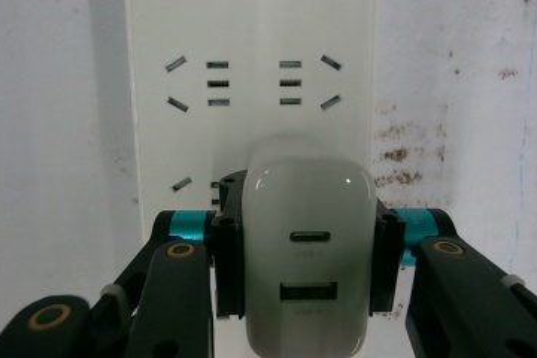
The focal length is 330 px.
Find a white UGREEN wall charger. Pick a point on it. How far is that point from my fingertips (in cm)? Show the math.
Where the fingertips would meet: at (286, 197), depth ~ 11.2 cm
White UGREEN wall charger: at (308, 211), depth ~ 7.4 cm
Forward = object depth - fingertip depth = 7.4 - 11.2 = -3.8 cm
Right of the fingertips ~ 0.2 cm
Down from the fingertips ~ 0.1 cm
Total distance = sqrt(forward**2 + right**2 + down**2) = sqrt((-3.8)**2 + 0.2**2 + 0.1**2) = 3.8 cm
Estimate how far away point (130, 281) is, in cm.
7.2
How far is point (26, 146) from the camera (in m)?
0.142
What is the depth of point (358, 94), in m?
0.114
